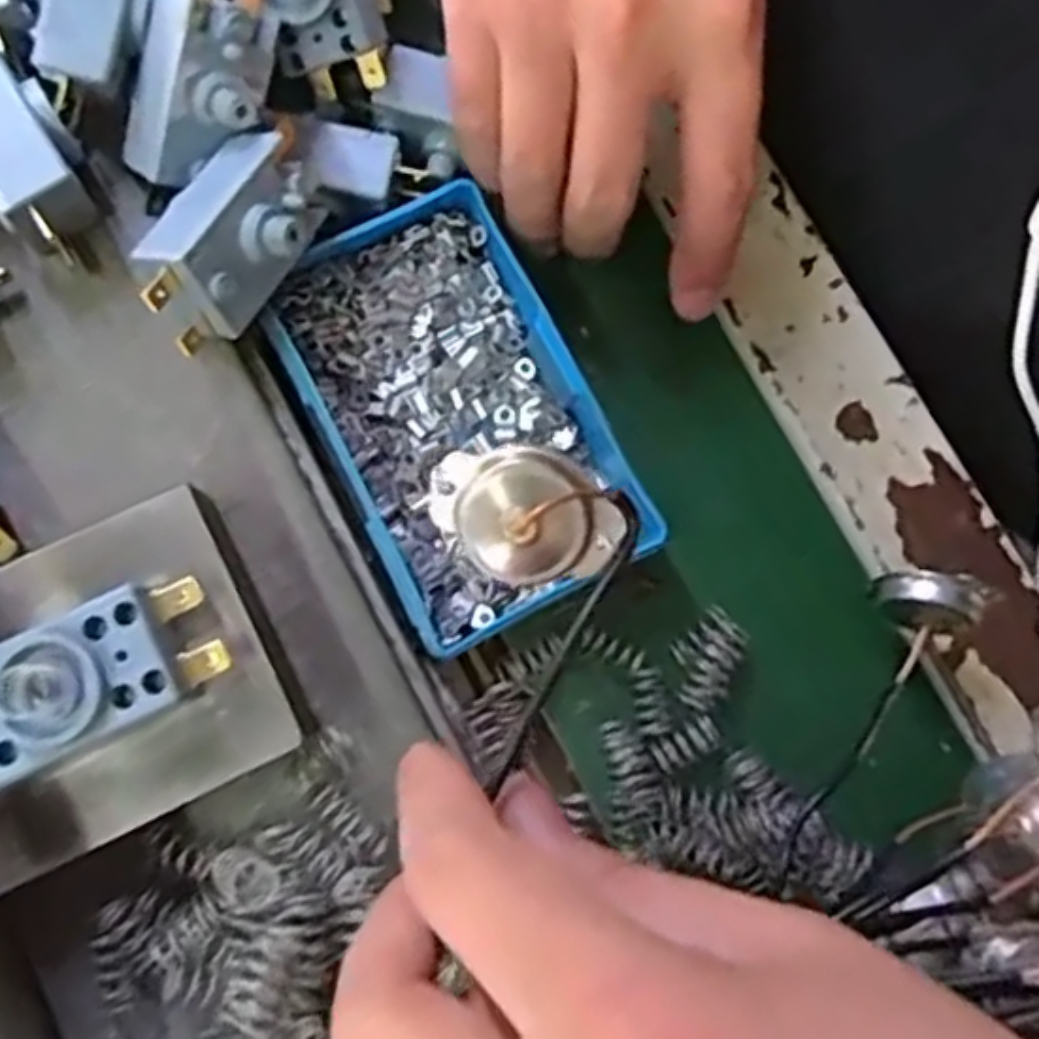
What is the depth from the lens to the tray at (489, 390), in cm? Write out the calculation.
Edges: (355, 226), (553, 603)
Physical size across the view ≈ 11.7 cm
Size in the image = √((553 − 355)² + (603 − 226)²) = 426 px
Focal length ≈ 1080 px
Distance from the camera = focal length × physical size ÷ size in the image = 1080 × 11.7 ÷ 426 = 29.7 cm
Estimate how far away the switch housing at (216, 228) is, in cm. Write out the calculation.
Edges: (286, 138), (148, 307)
Physical size across the view ≈ 5.5 cm
Size in the image = √((286 − 148)² + (307 − 138)²) = 218 px
Distance from the camera = focal length × physical size ÷ size in the image = 1080 × 5.5 ÷ 218 = 27.2 cm
